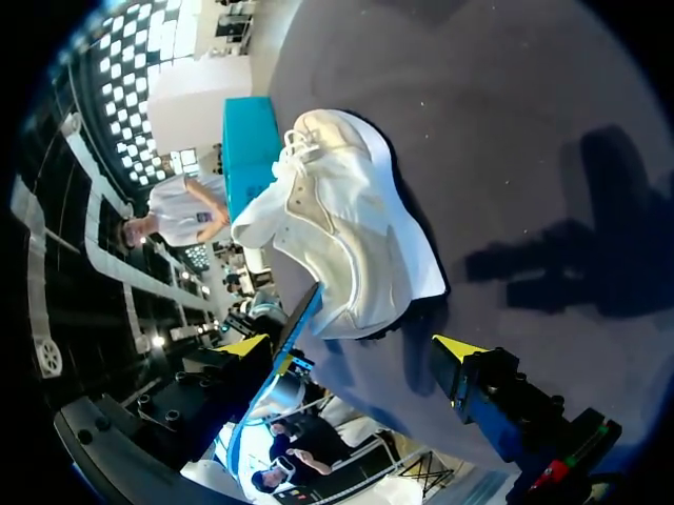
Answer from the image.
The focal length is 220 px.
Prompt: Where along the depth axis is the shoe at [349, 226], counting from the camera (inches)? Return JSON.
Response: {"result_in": 6.7}

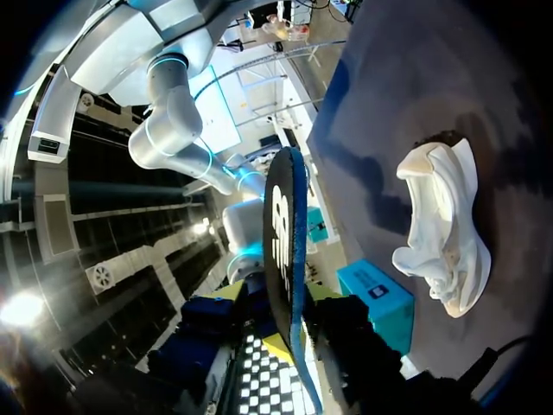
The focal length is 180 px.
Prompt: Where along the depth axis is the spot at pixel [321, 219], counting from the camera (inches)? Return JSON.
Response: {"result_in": 61.9}

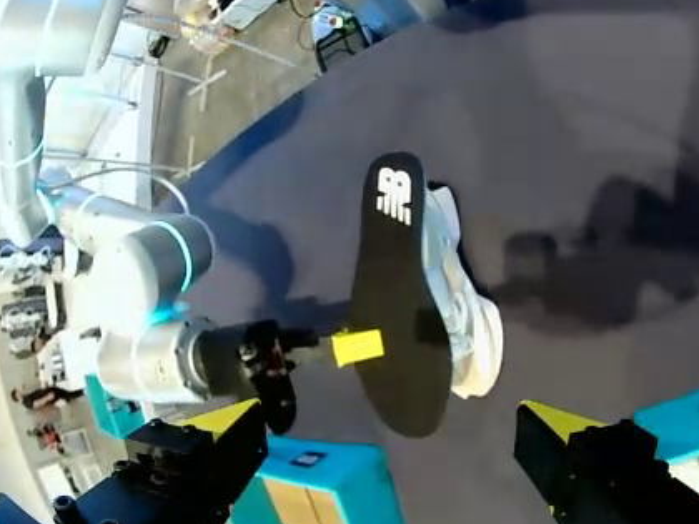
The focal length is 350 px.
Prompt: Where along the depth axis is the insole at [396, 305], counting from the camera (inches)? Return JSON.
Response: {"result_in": 11.4}

